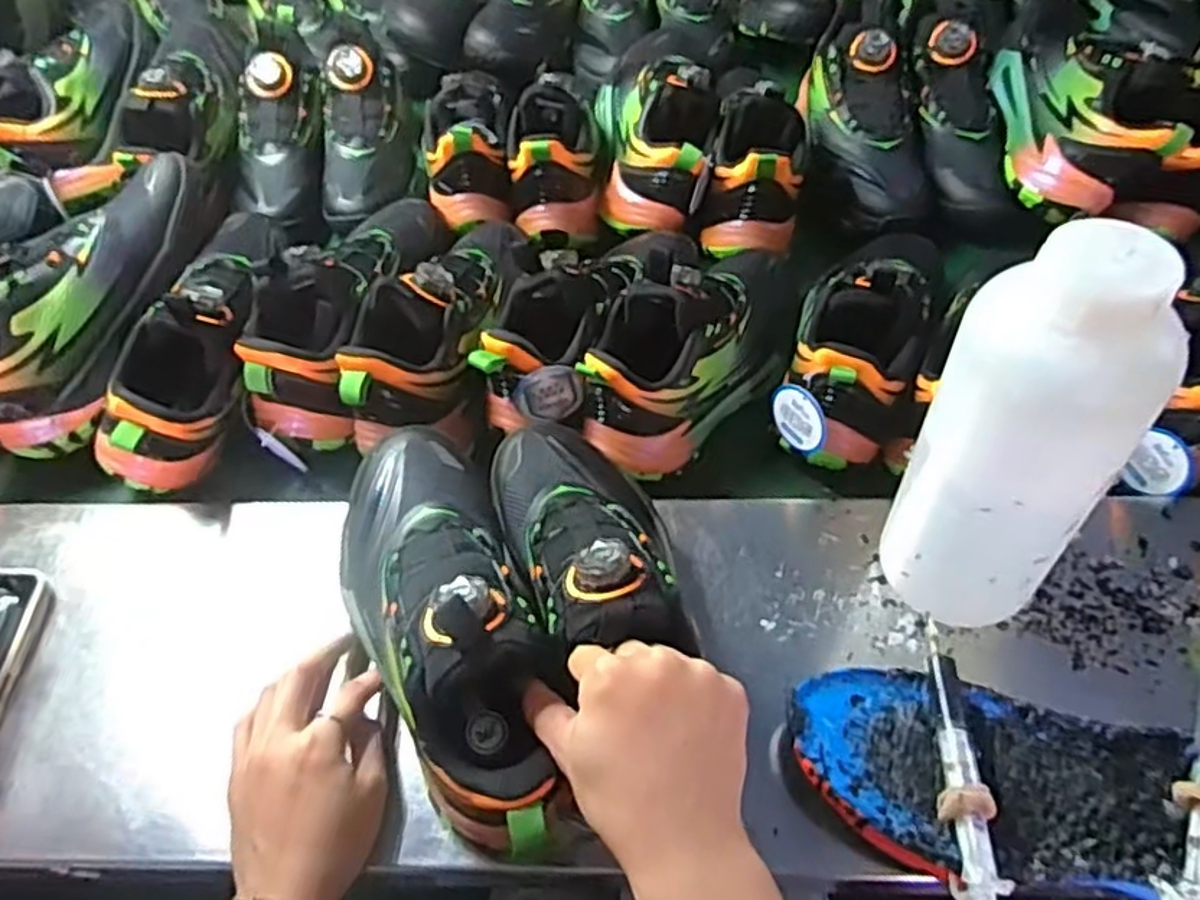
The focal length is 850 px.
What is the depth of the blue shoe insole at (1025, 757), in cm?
43.2
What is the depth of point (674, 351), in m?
0.58
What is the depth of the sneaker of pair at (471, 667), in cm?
44.9
